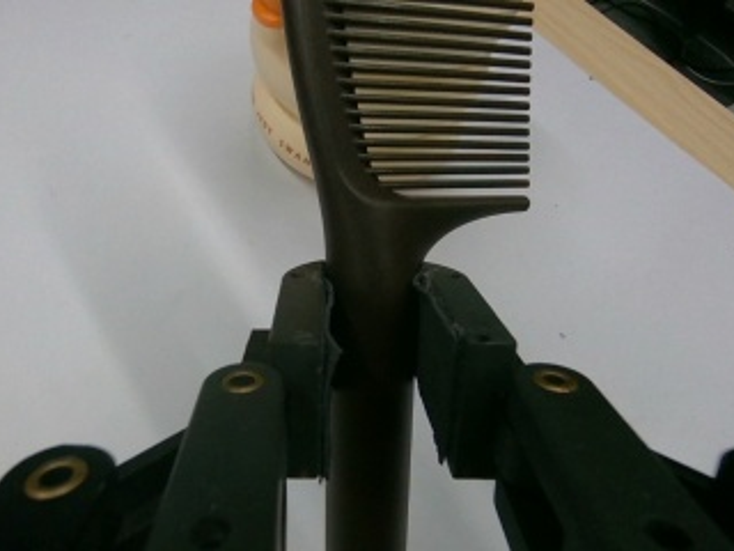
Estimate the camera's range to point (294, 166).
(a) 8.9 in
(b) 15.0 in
a
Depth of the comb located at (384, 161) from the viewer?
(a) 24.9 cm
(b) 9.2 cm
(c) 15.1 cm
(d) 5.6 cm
b
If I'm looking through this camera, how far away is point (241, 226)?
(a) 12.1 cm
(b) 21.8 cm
b
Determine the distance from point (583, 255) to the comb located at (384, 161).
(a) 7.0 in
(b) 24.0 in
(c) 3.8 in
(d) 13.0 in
a
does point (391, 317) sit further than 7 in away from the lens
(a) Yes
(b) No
b
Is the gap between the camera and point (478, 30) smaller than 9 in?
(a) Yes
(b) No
a
